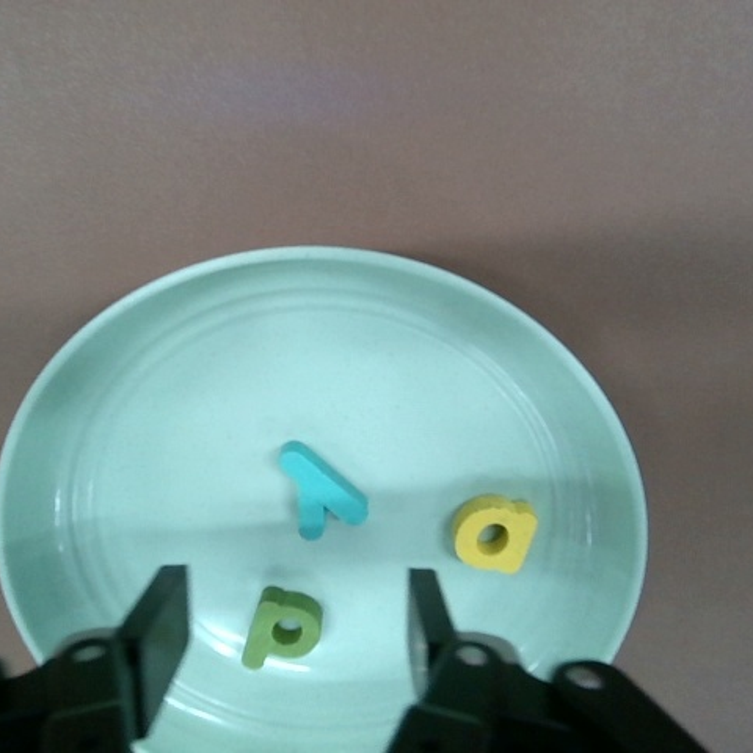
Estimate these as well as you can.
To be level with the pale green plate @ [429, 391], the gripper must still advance 28 mm.
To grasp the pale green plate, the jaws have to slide right.
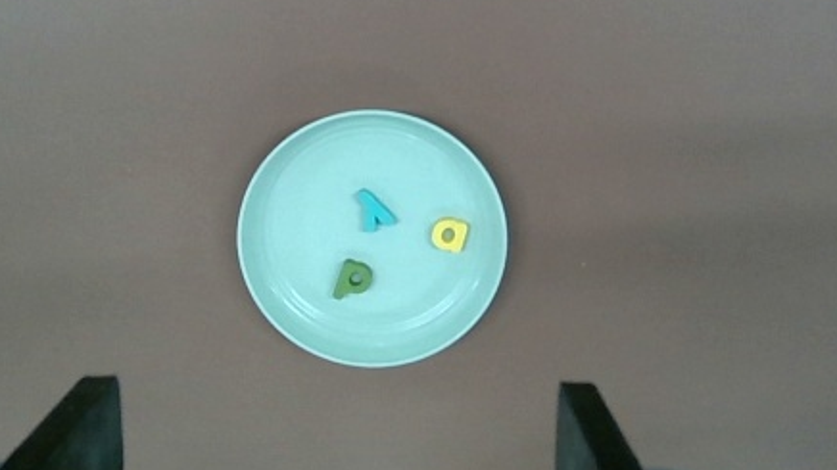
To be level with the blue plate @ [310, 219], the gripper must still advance 396 mm.
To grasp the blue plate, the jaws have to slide left.
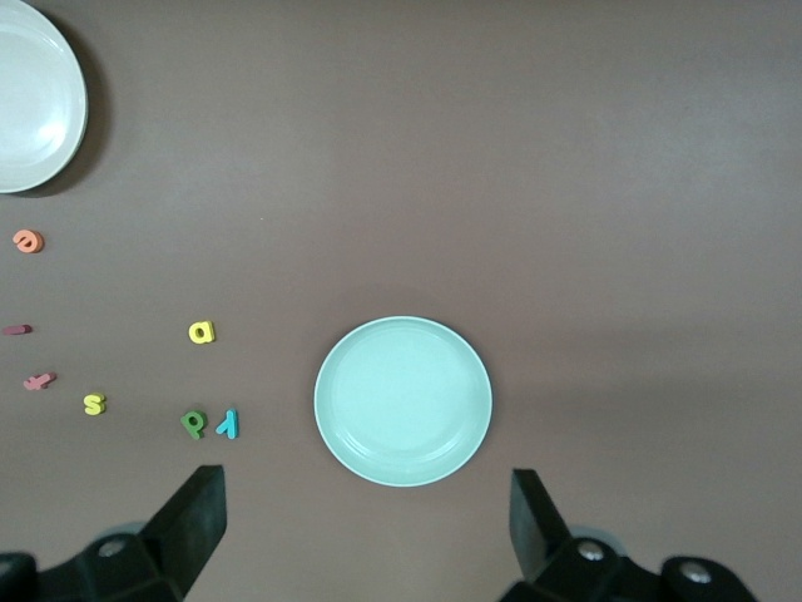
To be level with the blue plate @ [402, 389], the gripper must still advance 387 mm.
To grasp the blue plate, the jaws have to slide right.
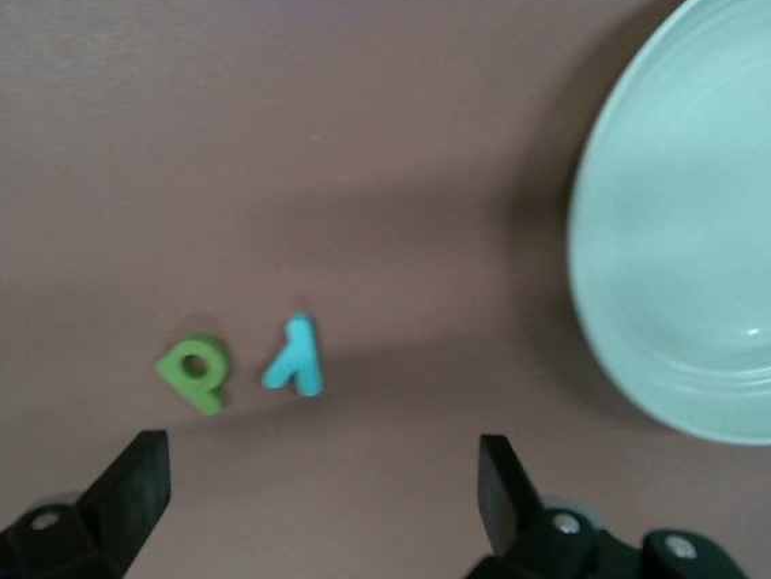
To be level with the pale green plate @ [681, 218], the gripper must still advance 58 mm.
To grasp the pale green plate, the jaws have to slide right.
